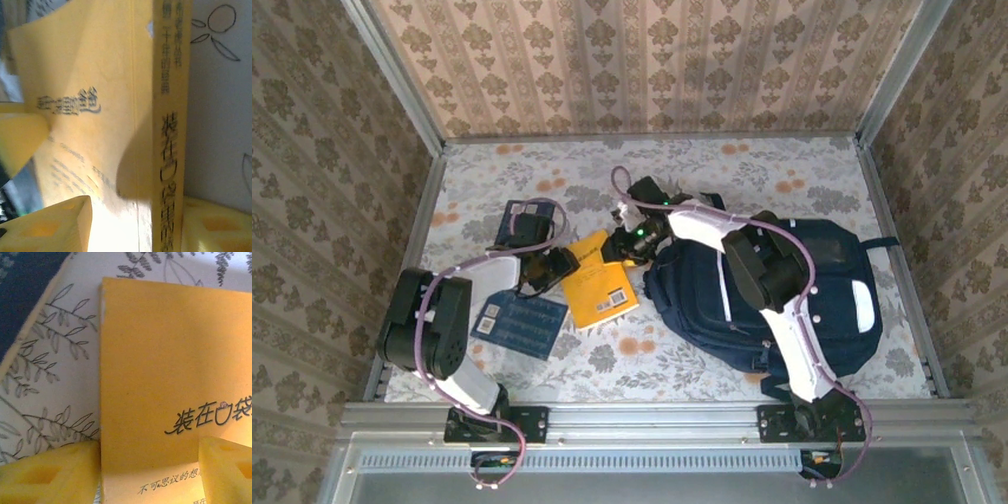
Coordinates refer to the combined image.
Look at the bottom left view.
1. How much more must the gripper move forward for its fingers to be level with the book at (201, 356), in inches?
Roughly 0.4 inches
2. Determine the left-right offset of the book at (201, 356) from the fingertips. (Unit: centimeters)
Right by 2.0 centimeters
